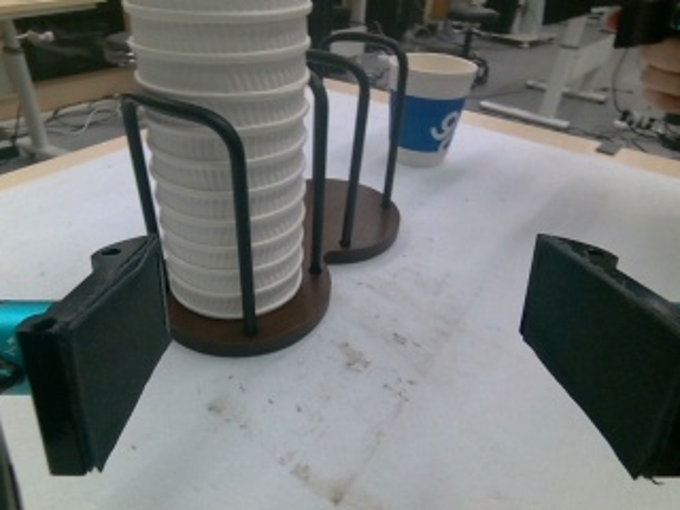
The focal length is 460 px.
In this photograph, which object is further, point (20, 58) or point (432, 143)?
point (20, 58)

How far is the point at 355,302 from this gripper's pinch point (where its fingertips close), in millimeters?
174

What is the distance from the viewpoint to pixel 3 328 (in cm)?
7.3

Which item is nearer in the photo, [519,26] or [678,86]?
[678,86]

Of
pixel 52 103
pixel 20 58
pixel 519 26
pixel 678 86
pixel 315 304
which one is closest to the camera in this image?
pixel 315 304

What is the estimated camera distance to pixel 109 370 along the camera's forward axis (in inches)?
3.00

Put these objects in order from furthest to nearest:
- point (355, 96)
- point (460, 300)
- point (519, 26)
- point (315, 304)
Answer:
point (519, 26)
point (355, 96)
point (460, 300)
point (315, 304)

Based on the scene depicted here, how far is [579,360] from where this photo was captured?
0.087 meters

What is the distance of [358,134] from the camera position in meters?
0.268

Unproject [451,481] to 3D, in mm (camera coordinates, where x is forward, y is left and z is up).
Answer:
(198, -47, -95)

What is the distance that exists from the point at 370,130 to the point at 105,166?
0.948 feet

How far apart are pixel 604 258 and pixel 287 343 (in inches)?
7.18

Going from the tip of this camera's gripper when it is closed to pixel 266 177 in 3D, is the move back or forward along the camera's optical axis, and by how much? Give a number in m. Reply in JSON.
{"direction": "forward", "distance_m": 0.094}

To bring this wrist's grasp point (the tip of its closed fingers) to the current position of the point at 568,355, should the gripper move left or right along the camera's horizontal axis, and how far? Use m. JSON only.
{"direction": "right", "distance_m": 0.042}

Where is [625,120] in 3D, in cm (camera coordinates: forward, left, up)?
(269.5, -159.2, 75.6)

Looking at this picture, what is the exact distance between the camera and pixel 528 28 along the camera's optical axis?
4.140 metres

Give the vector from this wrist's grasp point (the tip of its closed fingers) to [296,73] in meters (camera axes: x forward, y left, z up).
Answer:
(0.083, 0.020, 0.085)

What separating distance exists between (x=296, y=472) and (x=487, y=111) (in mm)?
2871

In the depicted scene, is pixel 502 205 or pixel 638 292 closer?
pixel 638 292

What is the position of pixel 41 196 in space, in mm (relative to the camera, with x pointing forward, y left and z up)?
(360, 246, 48)

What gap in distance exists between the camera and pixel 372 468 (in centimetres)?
19.8

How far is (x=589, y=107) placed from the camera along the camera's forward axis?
115.41 inches

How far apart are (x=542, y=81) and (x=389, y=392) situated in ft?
12.065

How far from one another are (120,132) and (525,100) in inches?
94.09

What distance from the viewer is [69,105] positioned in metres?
2.317

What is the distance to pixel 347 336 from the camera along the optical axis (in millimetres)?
261

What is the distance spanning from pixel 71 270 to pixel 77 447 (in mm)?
256
